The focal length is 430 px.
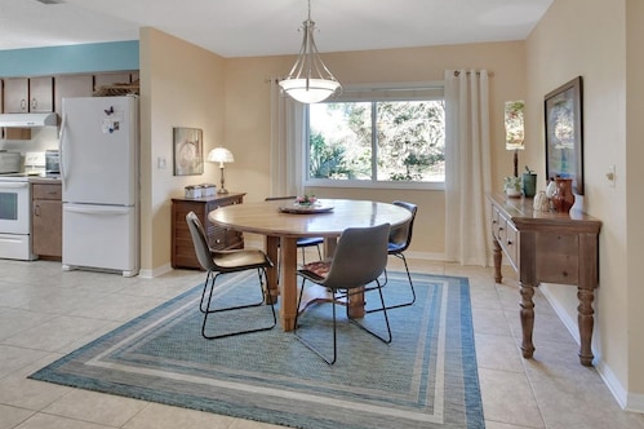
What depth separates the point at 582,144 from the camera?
2.61 metres

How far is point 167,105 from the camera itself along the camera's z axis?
15.1 feet

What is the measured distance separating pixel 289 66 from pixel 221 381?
4.11 metres

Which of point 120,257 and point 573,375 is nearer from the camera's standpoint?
point 573,375

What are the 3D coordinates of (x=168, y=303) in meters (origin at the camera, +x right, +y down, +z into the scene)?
(-1.25, 0.73, 3.61)

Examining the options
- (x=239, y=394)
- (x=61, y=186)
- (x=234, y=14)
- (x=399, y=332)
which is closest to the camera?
(x=239, y=394)

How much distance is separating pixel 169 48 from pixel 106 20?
0.58 m

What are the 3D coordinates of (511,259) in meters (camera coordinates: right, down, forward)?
(1.24, 0.29, 2.73)

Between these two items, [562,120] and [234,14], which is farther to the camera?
[234,14]

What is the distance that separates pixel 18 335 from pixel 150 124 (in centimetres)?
222

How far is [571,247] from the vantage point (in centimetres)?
234

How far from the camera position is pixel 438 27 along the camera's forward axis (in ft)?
13.9

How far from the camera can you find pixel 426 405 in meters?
2.02

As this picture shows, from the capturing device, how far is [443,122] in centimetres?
497

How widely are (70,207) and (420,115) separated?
3.92 meters

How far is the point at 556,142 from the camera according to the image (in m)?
3.18

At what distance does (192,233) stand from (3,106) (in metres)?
4.40

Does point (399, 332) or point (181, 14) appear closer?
point (399, 332)

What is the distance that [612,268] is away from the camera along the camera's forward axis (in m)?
2.11

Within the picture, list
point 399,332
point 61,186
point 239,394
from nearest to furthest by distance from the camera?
point 239,394
point 399,332
point 61,186

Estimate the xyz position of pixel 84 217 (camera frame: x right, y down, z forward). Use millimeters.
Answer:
(-2415, 42, 4591)

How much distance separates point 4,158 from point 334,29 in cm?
442

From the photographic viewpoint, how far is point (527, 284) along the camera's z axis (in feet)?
7.93
